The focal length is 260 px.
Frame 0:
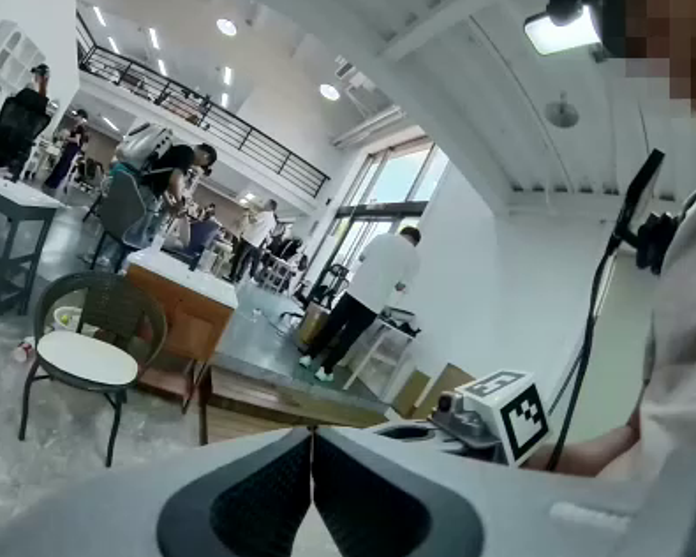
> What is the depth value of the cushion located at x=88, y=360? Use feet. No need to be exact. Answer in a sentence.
The cushion located at x=88, y=360 sits about 2 ft away.
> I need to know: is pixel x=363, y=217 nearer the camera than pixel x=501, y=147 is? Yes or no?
no
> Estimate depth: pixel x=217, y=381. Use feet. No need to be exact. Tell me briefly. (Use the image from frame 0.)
Around 5 ft.
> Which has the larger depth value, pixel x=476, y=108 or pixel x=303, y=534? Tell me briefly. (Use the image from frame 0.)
Looks like pixel x=476, y=108.
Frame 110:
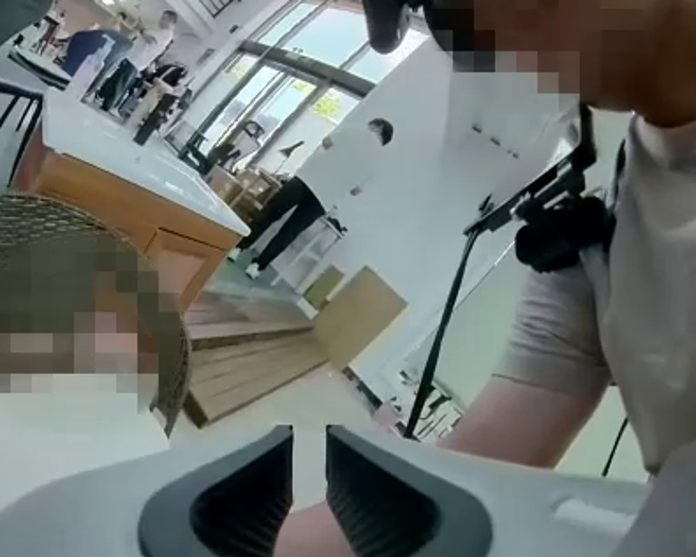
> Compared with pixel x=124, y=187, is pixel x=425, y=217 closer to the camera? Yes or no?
no
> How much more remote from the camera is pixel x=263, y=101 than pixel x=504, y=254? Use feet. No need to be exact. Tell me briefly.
Just about 4 ft.
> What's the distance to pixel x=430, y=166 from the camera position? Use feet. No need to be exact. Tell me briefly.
Close to 10 ft.
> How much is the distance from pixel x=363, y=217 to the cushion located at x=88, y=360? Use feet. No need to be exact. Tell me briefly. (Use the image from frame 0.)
Best guess: 19 ft.
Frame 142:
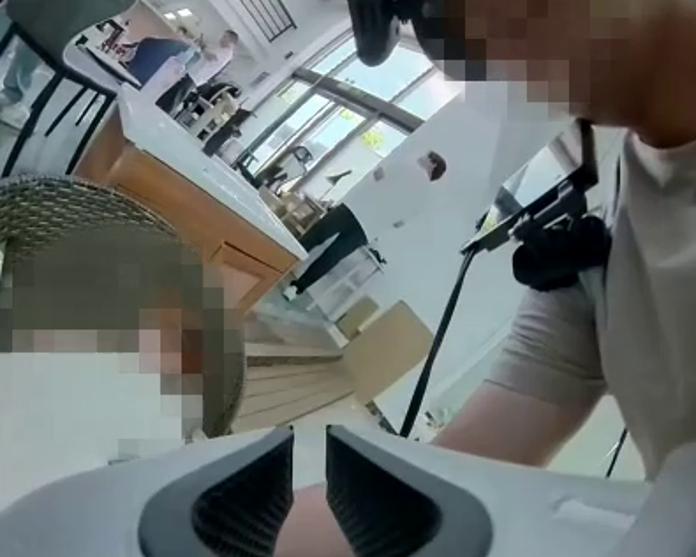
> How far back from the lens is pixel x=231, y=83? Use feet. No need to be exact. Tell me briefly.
About 17 ft from the camera.
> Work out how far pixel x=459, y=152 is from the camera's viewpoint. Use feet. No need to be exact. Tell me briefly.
Maybe 10 ft.
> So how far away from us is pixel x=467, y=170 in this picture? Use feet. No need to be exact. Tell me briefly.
Depth: 10 ft.
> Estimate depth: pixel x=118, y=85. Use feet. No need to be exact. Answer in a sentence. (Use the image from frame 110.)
That's 7 ft.
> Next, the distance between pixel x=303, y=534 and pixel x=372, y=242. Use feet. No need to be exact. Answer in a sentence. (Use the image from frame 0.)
It's about 8 ft.
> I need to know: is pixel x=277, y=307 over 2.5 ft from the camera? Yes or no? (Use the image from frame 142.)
yes
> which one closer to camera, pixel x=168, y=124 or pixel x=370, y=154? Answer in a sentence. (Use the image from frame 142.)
It's pixel x=168, y=124.
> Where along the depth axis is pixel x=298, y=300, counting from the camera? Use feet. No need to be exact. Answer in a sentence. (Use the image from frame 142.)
It's about 7 ft away.
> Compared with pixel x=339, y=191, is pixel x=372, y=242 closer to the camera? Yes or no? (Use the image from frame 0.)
yes
